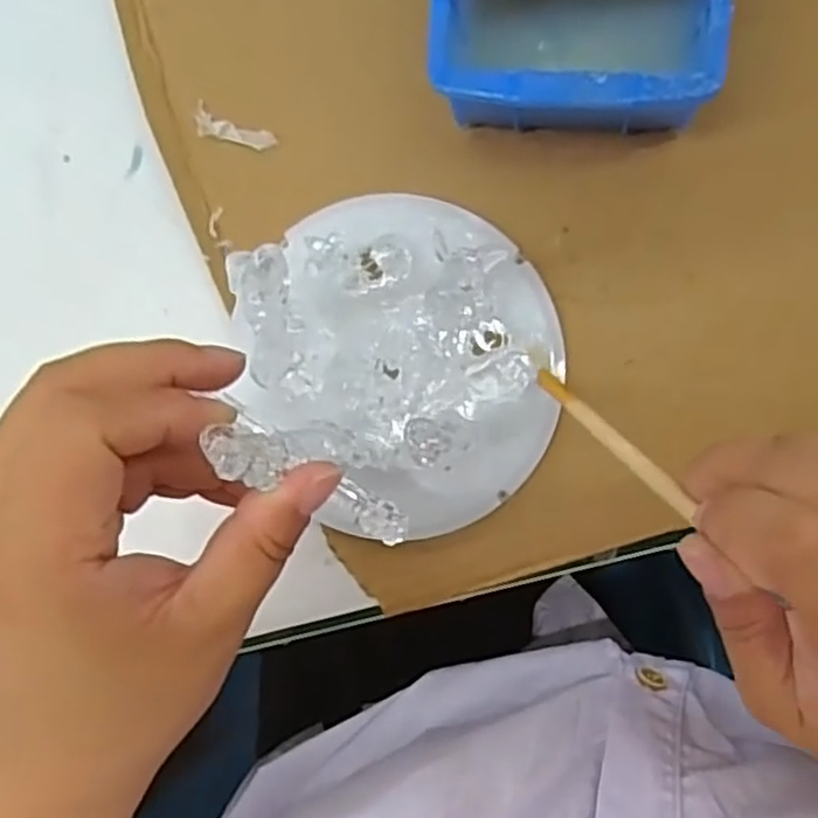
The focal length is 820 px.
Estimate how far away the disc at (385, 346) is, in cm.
31.4
